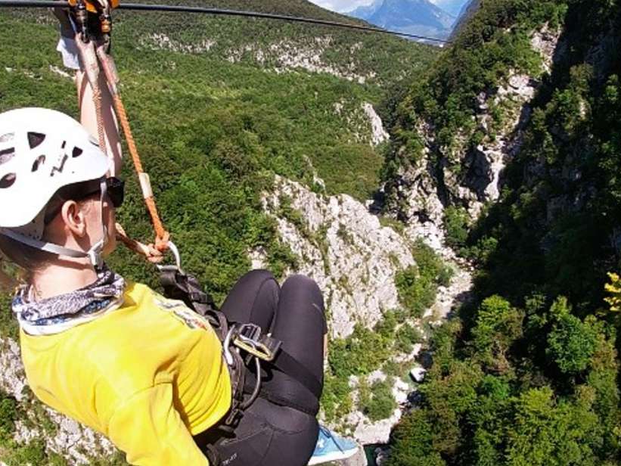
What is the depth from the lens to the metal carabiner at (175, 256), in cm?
281.4
